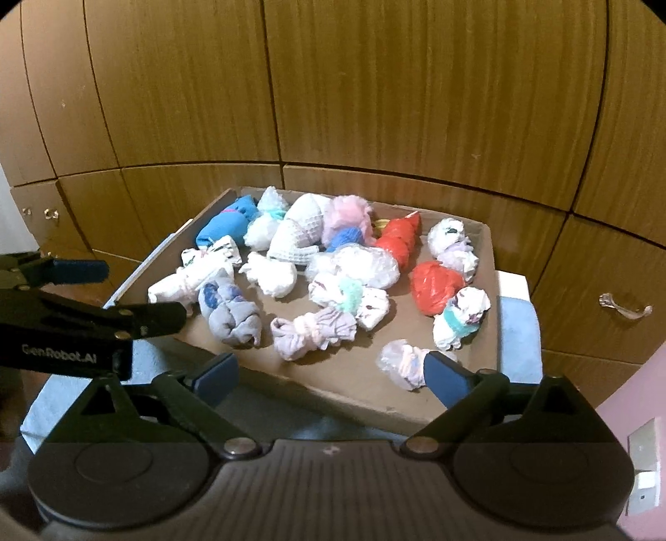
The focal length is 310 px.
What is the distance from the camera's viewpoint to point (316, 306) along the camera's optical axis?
25.7 cm

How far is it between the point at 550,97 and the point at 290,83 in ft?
0.84

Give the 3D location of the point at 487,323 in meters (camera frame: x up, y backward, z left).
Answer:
(-0.029, -0.193, -0.107)

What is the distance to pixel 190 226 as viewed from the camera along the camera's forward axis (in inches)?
11.37

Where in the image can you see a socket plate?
(643, 445)

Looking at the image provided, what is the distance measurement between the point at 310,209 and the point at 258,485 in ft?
0.89

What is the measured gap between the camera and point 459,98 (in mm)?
228

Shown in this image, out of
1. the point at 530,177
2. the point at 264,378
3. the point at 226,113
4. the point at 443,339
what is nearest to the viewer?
the point at 264,378

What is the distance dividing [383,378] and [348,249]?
107 mm

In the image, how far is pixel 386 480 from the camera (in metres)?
0.04

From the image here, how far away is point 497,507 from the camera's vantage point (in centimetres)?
3.4

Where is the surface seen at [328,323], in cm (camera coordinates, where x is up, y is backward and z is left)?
(-3.0, -21.4, 0.3)

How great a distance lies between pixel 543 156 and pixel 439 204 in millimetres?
127

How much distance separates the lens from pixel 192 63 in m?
0.26

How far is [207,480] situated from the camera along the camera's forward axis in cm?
4.2

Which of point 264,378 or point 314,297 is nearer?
point 264,378

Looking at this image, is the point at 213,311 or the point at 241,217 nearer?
the point at 213,311

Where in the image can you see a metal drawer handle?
(624, 310)

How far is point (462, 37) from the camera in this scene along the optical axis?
187 mm
